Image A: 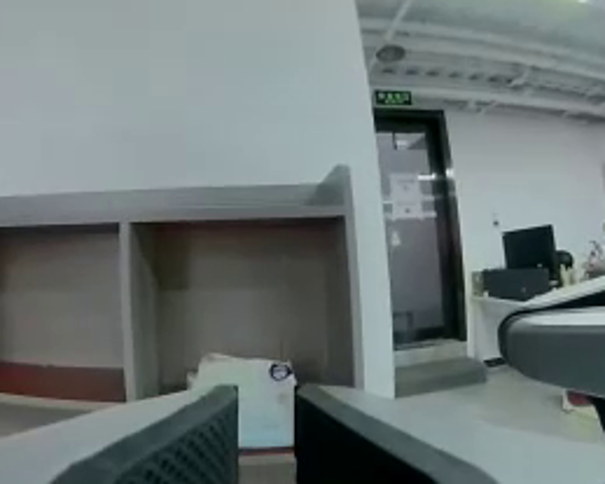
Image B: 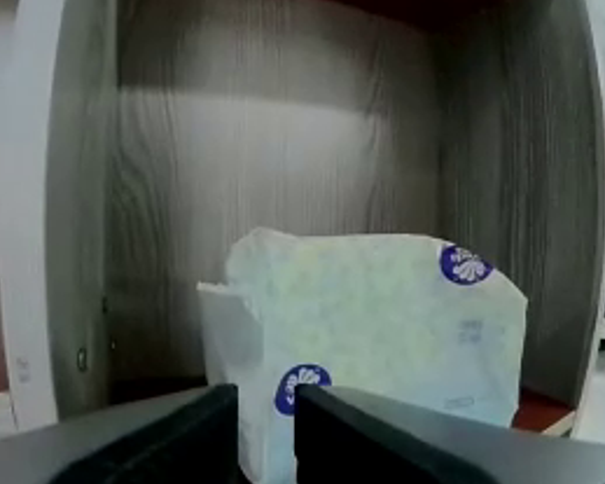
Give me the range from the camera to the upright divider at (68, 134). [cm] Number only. 8.2
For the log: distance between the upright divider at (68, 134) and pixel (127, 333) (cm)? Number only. 14.6
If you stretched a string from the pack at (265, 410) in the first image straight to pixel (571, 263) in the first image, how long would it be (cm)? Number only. 345.0
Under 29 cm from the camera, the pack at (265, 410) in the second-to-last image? nope
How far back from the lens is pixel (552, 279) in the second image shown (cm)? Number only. 19.3
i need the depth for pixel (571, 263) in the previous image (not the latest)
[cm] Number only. 281.7
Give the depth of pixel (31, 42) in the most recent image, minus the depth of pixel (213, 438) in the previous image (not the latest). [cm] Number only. -3.6
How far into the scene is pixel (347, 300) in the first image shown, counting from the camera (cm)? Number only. 40.5
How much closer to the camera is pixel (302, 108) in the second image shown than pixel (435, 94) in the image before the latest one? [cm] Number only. 282.1
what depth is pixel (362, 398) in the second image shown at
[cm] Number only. 10.1
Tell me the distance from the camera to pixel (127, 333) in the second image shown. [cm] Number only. 19.3
